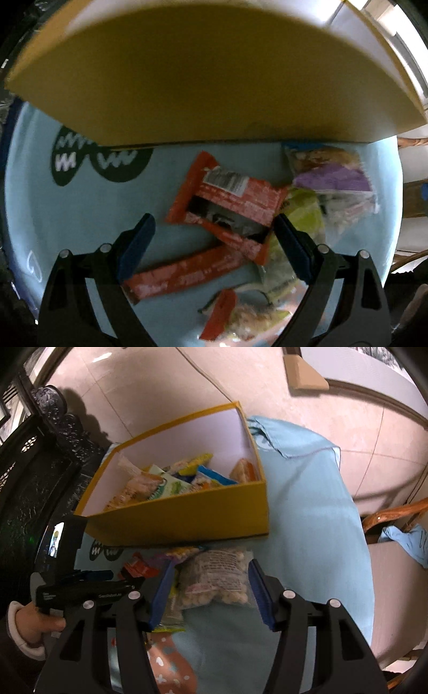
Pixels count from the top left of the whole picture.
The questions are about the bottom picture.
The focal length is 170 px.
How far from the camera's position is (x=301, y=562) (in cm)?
19.0

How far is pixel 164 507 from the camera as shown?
0.17 meters

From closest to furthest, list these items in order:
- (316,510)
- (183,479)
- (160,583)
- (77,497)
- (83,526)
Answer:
1. (160,583)
2. (83,526)
3. (316,510)
4. (183,479)
5. (77,497)

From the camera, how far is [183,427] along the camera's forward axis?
297 millimetres

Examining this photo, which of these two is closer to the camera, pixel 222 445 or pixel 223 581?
pixel 223 581

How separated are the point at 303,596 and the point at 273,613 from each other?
0.460ft

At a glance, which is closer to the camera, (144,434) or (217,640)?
(217,640)

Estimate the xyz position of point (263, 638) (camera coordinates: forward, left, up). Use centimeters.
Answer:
(15.4, -6.2, -14.2)

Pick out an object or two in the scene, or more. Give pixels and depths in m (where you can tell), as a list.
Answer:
- blue cloth [406,542]
- wooden chair [393,515]
- small cardboard box [178,518]: 0.186 m

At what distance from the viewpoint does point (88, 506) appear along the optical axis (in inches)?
10.28

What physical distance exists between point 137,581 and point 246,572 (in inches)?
5.78

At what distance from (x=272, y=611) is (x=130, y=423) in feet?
1.78

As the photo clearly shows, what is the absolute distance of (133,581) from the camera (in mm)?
190

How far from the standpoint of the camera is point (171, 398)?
320 millimetres

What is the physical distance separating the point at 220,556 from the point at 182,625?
107 millimetres

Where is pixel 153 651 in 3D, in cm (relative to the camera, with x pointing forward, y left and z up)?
(17.6, 8.9, -19.4)

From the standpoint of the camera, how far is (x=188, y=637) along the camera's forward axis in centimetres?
18.3

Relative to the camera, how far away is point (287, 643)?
43 millimetres
